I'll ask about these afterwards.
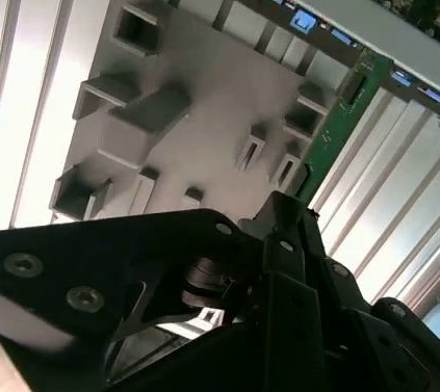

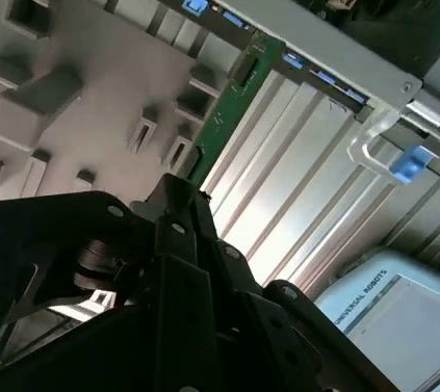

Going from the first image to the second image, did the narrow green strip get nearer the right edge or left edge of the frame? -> left edge
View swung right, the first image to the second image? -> yes
